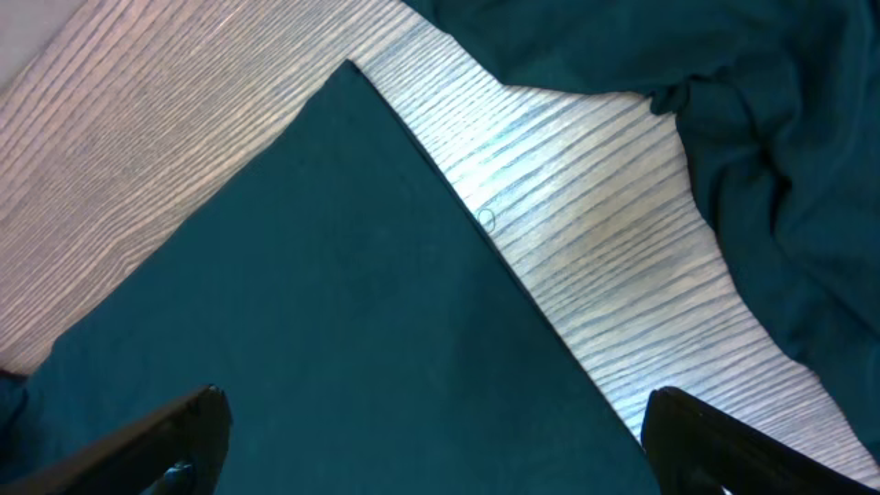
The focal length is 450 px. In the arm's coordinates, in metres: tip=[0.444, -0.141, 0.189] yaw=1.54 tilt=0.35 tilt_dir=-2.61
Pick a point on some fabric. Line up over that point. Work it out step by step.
Fabric: pixel (759, 68)
Going straight down, the gripper lands at: (495, 262)
Offset right in the image ≈ 0.129 m
Offset up in the image ≈ 0.106 m
Image right, in the arm's axes = (cos(yaw), sin(yaw)) = (cos(1.54), sin(1.54)) = (0.031, 1.000)
Image up, in the arm's axes = (-sin(yaw), cos(yaw)) = (-1.000, 0.031)
Move = offset right × image right + offset up × image up = 0.129 × (0.031, 1.000) + 0.106 × (-1.000, 0.031) = (-0.102, 0.132) m
Goal = tip + move = (0.444, -0.141) + (-0.102, 0.132) = (0.342, -0.009) m
Distance to move = √((-0.102)² + 0.132²) = 0.167 m
Lined up to begin with (within 0.02 m)? 0.167 ≥ 0.02, so no
